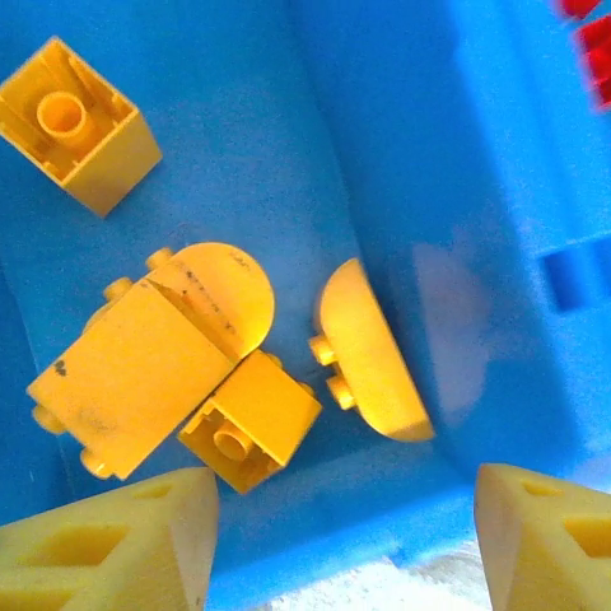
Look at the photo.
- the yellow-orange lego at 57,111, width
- I'd say 3.2 centimetres.
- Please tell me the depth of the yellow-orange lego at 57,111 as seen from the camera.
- Approximately 14.5 centimetres.
